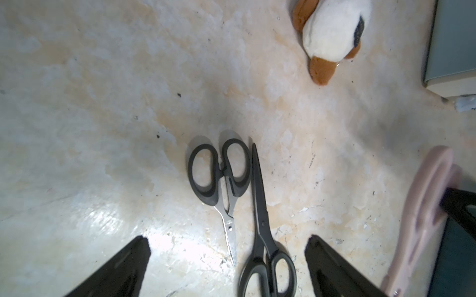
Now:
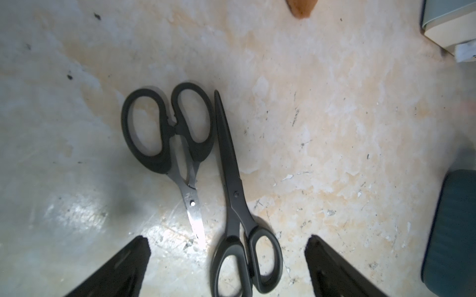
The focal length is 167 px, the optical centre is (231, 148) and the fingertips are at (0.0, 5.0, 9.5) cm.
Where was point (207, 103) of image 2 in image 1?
[247, 152]
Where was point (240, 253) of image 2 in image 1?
[263, 271]
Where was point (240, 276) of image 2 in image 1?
[261, 291]
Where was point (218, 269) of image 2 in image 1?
[246, 283]
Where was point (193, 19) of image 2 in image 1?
[240, 91]
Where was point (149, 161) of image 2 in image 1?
[202, 196]
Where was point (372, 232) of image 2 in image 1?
[376, 261]
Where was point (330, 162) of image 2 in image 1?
[340, 198]
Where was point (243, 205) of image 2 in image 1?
[268, 232]
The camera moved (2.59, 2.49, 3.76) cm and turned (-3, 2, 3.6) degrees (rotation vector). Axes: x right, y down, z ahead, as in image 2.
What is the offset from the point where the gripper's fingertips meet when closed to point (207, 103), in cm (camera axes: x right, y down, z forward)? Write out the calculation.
Match in image 1: (247, 152)
Lens distortion: small
Corrected for the turn = (247, 152) rotated by (3, -2, -3.6) degrees = (241, 142)
Parallax in y = 142 - 103 = 39 px
Pixels from centre = 142 - 148 = -6 px
Depth = (focal length * move down - pixels from centre * move ahead) / parallax = (167 * 2.49 - (-6) * 3.76) / 39 = (415.83 - (-22.56)) / 39 = 438.39 / 39 = 11.2 cm
Right of the camera: about -1.7 cm
Down from the camera: about -2.9 cm
Offset = (right, down, depth) - fingertips = (-1.7, -2.9, 11.2) - (0.0, 5.0, 9.5) = (-1.7, -7.9, 1.7) cm
Between the fingers? no
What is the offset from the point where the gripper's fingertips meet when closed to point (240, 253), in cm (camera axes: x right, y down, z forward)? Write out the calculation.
Match in image 1: (263, 271)
Lens distortion: small
Corrected for the turn = (263, 271) rotated by (3, -2, -3.6) degrees = (263, 255)
Parallax in x = 263 - 240 = 23 px
Pixels from centre = 263 - 231 = 32 px
Depth = (focal length * move right - pixels from centre * move ahead) / parallax = (167 * 2.59 - 32 * 3.76) / 23 = (432.53 - 120.32) / 23 = 312.21 / 23 = 13.6 cm
Right of the camera: about 0.7 cm
Down from the camera: about 8.0 cm
Offset = (right, down, depth) - fingertips = (0.7, 8.0, 13.6) - (0.0, 5.0, 9.5) = (0.7, 3.0, 4.1) cm
Between the fingers? no
